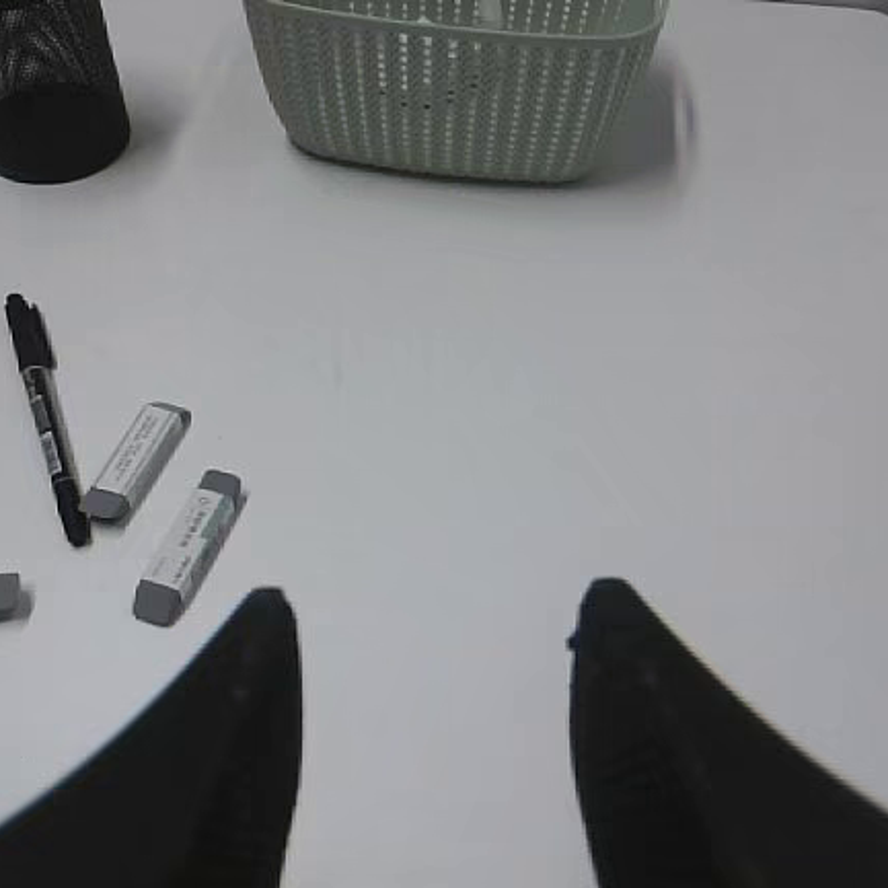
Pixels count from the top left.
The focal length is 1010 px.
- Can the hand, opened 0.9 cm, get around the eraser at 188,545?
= No
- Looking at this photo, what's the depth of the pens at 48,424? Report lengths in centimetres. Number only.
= 39.8
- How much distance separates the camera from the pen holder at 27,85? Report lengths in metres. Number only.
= 0.463
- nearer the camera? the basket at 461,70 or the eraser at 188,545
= eraser
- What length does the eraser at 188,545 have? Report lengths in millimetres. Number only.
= 63
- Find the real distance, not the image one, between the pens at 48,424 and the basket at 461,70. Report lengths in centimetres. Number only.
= 23.4
